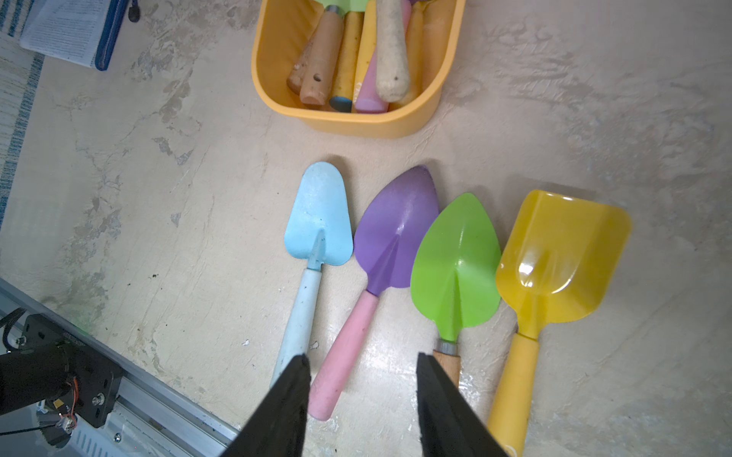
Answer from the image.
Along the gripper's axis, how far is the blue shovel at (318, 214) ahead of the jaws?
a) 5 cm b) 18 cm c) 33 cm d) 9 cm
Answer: b
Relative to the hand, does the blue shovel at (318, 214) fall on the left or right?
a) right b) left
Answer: b
